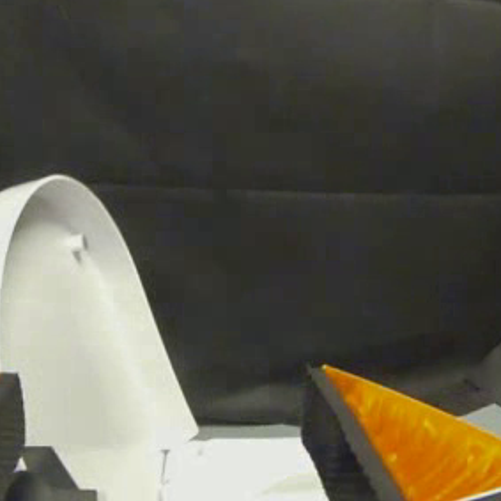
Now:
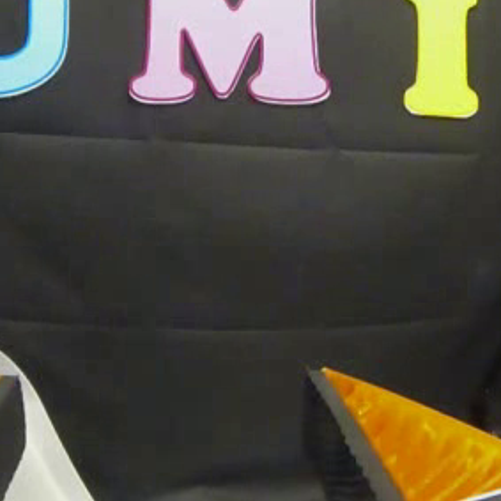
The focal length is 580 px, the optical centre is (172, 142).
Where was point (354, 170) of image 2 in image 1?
[453, 17]
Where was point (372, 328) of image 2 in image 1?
[461, 198]
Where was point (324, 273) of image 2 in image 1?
[418, 132]
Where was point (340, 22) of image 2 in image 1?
out of view
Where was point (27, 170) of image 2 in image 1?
[92, 5]
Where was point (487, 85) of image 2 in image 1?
out of view
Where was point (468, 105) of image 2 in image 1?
out of view
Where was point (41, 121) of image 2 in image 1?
out of view
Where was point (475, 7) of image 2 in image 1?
out of view
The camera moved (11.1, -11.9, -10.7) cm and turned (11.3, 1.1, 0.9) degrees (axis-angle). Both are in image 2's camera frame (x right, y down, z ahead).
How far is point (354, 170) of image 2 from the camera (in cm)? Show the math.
Match in image 1: (453, 17)
Lens distortion: too large to triangulate
Depth ≈ 98.5 cm
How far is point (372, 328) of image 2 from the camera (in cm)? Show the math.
Match in image 1: (461, 198)
Lens distortion: too large to triangulate
Depth ≈ 99.1 cm
